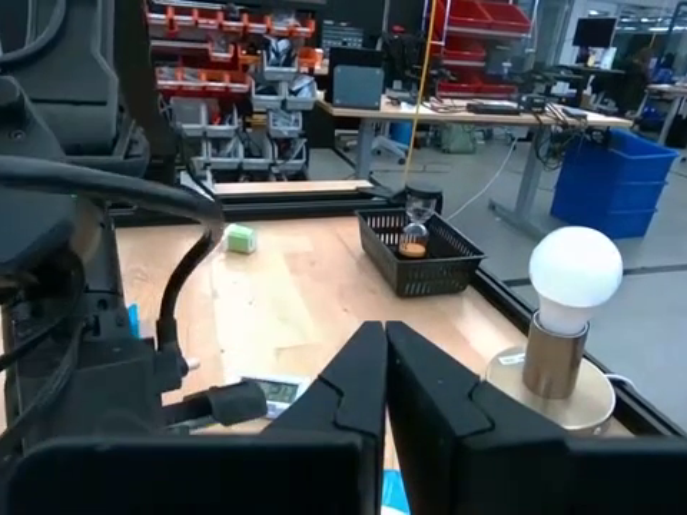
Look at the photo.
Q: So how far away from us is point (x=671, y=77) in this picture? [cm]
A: Depth: 499.2 cm.
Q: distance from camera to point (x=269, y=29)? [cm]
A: Estimated at 204.0 cm.
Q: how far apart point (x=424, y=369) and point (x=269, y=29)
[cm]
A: I'd say 224.1 cm.
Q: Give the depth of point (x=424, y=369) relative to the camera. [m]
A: Roughly 0.078 m from the viewpoint.
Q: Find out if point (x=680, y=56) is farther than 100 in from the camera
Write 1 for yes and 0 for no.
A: 1
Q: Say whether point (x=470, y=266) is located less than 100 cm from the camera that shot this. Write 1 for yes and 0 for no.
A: 1
